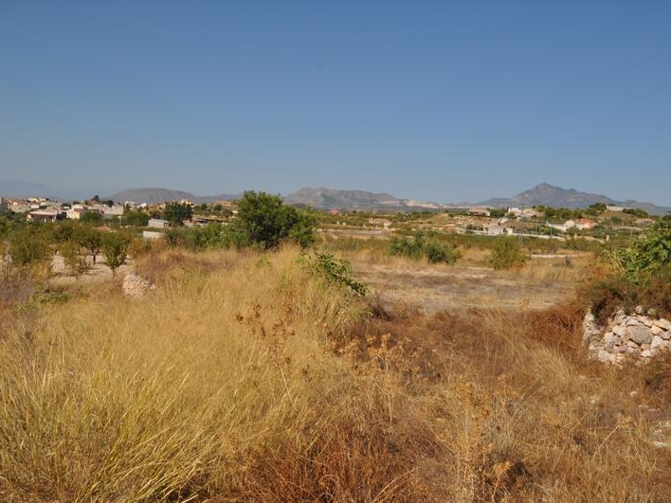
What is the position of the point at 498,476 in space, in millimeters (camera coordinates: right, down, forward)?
(874, 1201, 2893)

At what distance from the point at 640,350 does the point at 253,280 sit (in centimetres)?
568

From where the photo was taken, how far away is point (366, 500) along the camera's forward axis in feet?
9.57

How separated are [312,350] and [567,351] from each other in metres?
4.16

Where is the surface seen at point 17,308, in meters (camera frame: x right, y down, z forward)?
(-4.33, 0.77, 7.38)

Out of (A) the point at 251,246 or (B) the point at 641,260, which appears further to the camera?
(A) the point at 251,246

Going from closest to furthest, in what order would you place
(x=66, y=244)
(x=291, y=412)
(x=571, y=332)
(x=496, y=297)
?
(x=291, y=412)
(x=571, y=332)
(x=496, y=297)
(x=66, y=244)

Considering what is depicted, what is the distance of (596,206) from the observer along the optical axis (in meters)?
72.1

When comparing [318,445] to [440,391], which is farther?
[440,391]

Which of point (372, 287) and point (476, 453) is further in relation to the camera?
point (372, 287)

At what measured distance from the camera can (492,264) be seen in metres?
20.8

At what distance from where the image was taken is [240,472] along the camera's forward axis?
10.3ft

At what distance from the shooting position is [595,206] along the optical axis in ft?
235

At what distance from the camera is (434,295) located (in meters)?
12.8

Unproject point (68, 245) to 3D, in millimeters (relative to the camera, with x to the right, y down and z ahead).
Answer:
(-7839, -165, 15941)

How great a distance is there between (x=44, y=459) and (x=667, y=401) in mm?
5888

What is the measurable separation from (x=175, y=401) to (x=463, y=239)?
152 feet

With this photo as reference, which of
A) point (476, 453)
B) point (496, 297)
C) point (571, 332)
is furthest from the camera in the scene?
point (496, 297)

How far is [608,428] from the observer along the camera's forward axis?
4.83m

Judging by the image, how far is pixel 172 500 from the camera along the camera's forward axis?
2.99 meters

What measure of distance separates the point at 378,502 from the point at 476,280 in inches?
537

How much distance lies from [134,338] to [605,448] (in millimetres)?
3936

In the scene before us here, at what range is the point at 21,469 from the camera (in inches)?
103
